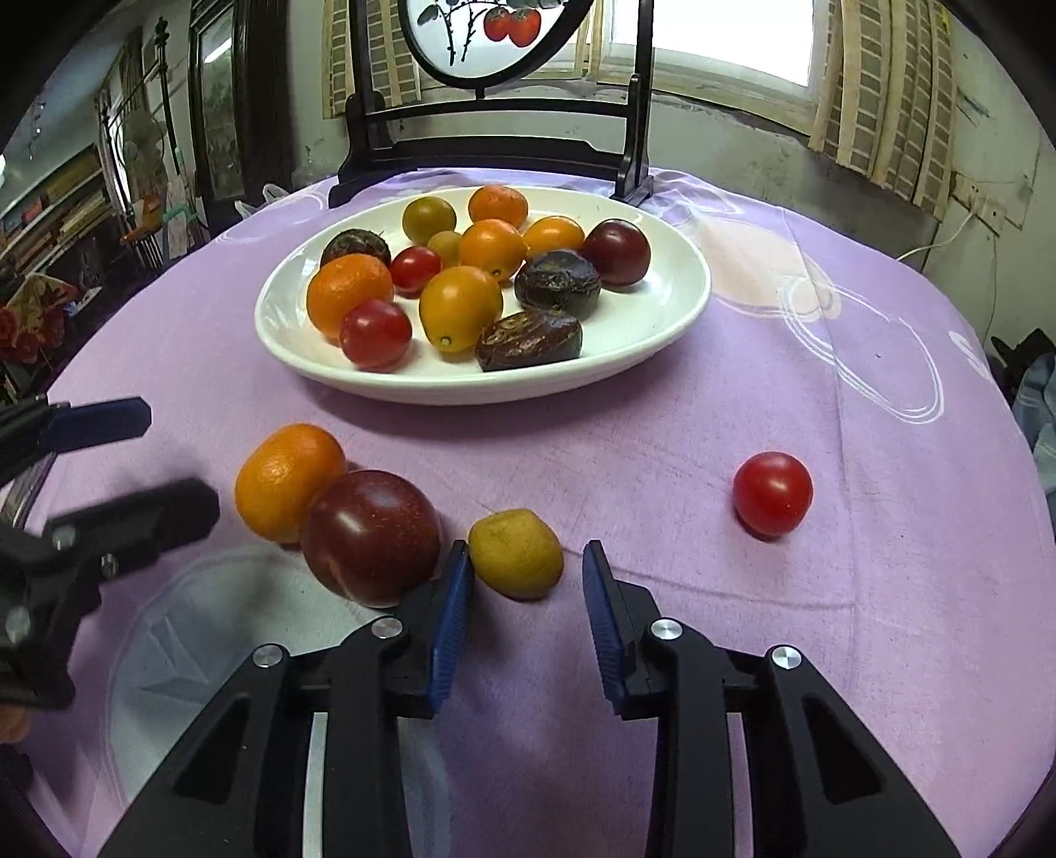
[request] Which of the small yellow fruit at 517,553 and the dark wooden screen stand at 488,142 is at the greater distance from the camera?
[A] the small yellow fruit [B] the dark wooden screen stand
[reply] B
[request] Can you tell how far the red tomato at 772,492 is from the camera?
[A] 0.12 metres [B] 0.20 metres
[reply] A
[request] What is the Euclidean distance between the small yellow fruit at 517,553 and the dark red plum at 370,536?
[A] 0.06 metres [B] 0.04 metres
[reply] B
